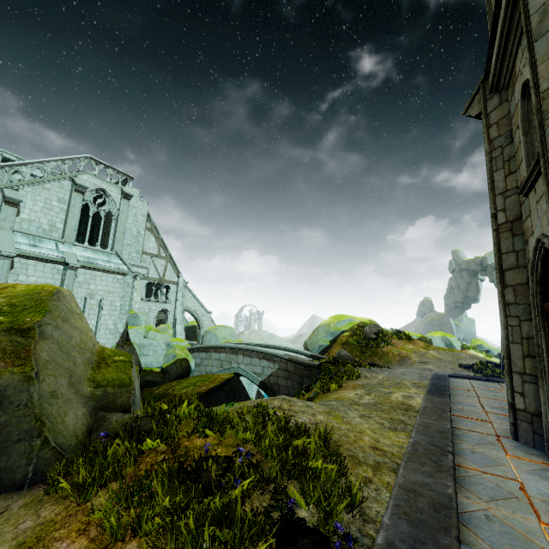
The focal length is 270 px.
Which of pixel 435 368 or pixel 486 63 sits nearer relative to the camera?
pixel 486 63

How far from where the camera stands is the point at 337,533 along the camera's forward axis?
10.3 ft

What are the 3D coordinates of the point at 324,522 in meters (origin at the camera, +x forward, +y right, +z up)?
(3.03, 0.55, -2.74)

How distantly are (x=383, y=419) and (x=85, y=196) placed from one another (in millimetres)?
22459

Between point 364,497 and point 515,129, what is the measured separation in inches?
319

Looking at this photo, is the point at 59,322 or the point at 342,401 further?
the point at 342,401

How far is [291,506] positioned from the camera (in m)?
3.38

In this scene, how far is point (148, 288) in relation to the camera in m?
32.8

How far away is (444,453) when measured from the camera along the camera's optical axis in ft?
15.8

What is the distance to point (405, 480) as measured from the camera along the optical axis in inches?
152

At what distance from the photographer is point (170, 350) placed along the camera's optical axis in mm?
21469

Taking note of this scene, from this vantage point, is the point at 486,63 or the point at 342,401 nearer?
the point at 486,63

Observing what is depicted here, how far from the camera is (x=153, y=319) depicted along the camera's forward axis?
2717 cm

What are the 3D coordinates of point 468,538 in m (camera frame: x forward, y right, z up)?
(3.01, 2.13, -2.89)

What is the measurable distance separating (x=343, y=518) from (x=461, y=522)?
143 cm

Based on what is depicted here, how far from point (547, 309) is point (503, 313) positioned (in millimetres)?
1303

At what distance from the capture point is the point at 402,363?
17656 millimetres

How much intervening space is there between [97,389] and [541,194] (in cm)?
1000

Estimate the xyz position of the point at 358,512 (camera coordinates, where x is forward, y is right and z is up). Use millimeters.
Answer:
(3387, 1032, -2937)

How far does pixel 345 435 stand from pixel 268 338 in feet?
189

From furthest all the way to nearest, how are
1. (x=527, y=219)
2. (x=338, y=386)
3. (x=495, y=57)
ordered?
(x=338, y=386) > (x=495, y=57) > (x=527, y=219)

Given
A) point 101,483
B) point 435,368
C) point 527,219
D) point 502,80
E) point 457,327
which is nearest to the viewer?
point 101,483

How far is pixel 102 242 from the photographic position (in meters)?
22.8
